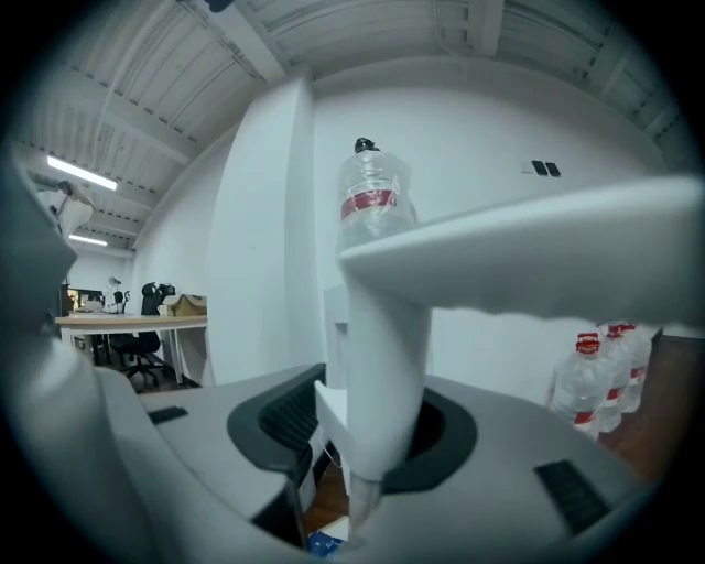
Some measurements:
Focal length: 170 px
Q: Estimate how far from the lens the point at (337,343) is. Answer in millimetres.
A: About 419 millimetres
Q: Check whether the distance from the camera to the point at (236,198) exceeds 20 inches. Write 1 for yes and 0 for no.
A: 1
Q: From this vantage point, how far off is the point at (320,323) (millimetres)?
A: About 746 millimetres
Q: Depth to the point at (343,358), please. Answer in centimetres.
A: About 41.3 centimetres
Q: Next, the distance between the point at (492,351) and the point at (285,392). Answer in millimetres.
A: About 815 millimetres
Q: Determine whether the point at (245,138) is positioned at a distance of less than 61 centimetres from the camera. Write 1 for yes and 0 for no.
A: 0
